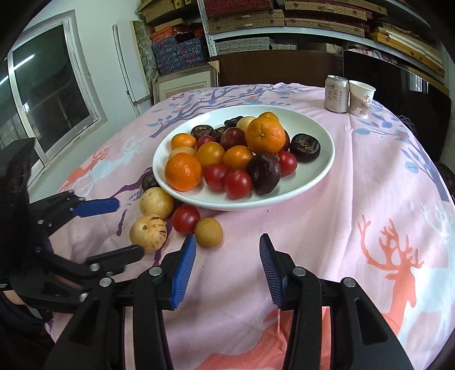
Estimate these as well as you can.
Which is shorter in length in real life, the red tomato seen at [237, 181] or the orange seen at [182, 170]?

the red tomato

What depth direction, closer to the camera or farther from it, takes the red tomato seen at [237, 181] to the paper cup?

farther

To place the red tomato seen at [237, 181] at the paper cup, which direction across the image would it travel, left or right?

right

Which way, left or right, should the white plate seen at [308, 174] be dragged across the image to reach the red tomato seen at [237, 181]?

left

